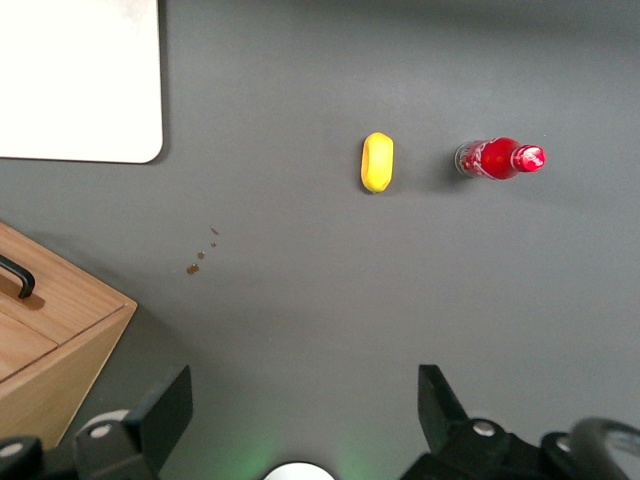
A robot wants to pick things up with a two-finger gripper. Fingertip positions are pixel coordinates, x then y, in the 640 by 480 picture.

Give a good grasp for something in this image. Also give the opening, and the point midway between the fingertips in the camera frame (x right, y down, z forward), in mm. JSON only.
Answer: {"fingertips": [[511, 182], [514, 135]], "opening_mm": 50, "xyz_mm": [206, -89, 420]}

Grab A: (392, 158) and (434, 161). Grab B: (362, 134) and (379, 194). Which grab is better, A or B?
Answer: B

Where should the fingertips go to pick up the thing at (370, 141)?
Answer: [[355, 161], [396, 163]]

